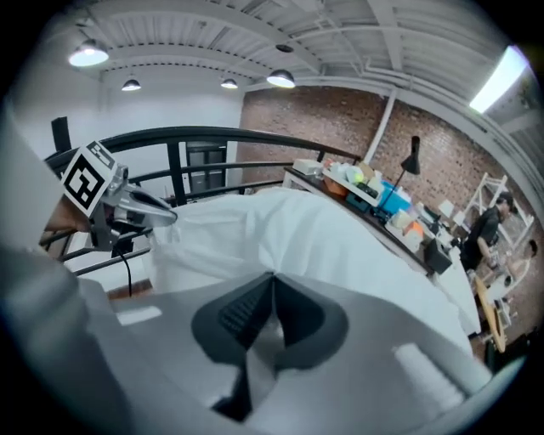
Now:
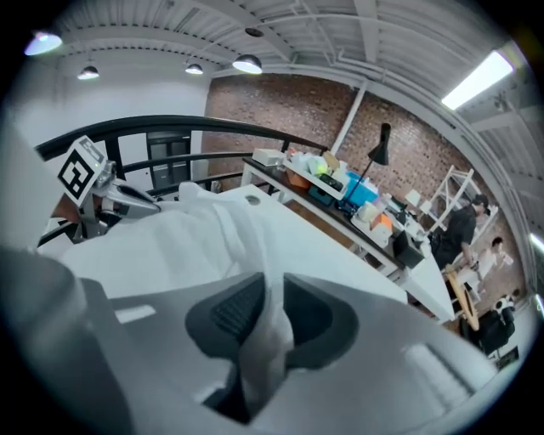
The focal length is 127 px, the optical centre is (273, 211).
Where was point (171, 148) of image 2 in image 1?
[208, 156]
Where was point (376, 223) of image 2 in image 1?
[409, 230]
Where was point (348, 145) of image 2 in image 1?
[380, 154]
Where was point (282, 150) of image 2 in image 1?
[318, 160]
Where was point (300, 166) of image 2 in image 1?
[338, 175]
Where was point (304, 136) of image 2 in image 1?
[337, 146]
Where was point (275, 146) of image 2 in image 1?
[308, 156]
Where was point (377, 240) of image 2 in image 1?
[409, 245]
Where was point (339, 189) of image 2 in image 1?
[375, 196]
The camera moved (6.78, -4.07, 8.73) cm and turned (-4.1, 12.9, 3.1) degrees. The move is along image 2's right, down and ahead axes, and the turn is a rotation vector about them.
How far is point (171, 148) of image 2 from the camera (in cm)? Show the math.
Same point in image 1: (208, 156)
Lens distortion: too large to triangulate
Depth by eye ≈ 436.1 cm
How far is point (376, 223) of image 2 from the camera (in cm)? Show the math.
Same point in image 1: (409, 230)
Lens distortion: too large to triangulate
Depth by eye ≈ 55.4 cm
